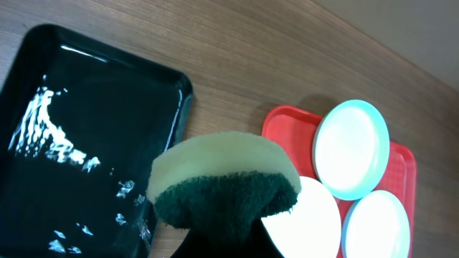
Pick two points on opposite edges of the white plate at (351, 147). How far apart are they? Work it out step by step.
Physical size ≈ 18.1 cm
Edges: (351, 100), (351, 199)
Size in the image = 199 - 100 = 99 px
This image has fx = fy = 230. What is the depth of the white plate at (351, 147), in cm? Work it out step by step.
Depth = focal length · physical size / size in the image = 230 · 18.1 / 99 = 42.1 cm
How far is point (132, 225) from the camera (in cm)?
29.9
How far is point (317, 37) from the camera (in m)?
0.45
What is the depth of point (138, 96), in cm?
31.3
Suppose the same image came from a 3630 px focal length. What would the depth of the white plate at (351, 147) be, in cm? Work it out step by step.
Depth = focal length · physical size / size in the image = 3630 · 18.1 / 99 = 663.7 cm
